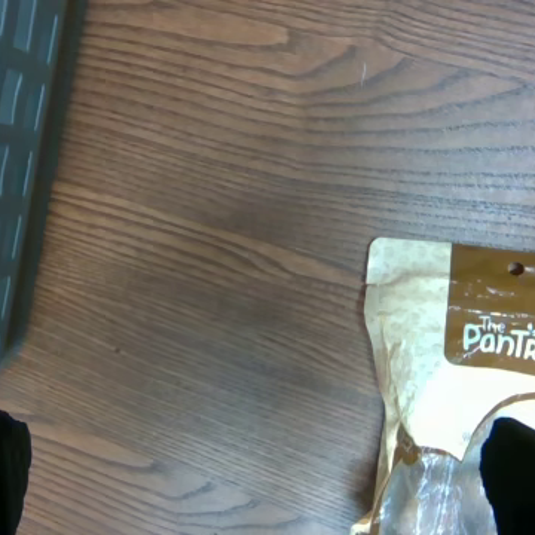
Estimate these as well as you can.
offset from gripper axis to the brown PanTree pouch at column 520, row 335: 139 millimetres to the right, 67 millimetres down
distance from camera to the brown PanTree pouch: 246 millimetres
